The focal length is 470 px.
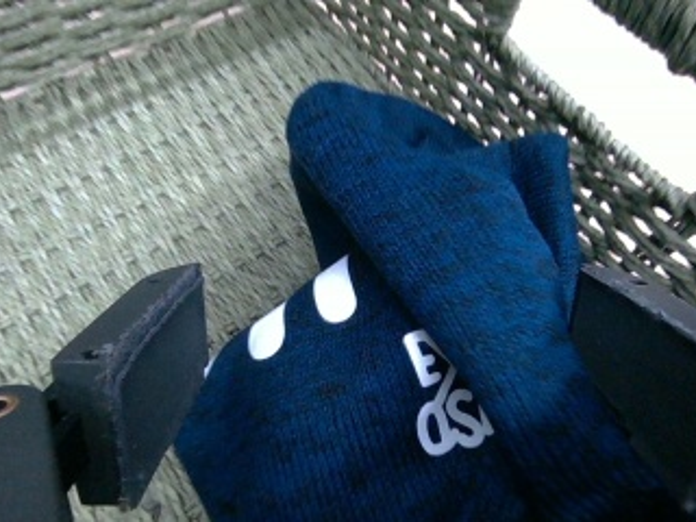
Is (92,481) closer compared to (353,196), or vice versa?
(92,481)

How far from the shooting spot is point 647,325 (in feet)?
0.248

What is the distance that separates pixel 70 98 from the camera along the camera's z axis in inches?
9.37

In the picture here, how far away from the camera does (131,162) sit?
0.735ft

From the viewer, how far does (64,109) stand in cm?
23.5

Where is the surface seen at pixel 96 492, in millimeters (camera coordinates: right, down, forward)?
(-36, 33, 68)

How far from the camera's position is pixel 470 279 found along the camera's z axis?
0.117 metres

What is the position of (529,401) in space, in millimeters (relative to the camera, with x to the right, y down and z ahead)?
(33, 26, 87)

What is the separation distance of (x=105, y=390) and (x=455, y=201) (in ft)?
0.300

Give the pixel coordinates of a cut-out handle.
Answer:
(636,88)

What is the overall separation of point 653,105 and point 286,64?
0.201m

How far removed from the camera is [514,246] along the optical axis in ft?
0.347

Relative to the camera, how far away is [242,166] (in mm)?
226

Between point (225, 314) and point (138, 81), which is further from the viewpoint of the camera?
point (138, 81)

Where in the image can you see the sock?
(449,251)

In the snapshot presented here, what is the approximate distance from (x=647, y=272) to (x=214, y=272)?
16.9 centimetres

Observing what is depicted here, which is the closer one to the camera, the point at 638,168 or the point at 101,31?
the point at 638,168

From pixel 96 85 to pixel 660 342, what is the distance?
0.875 feet

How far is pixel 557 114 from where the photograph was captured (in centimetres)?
16.6
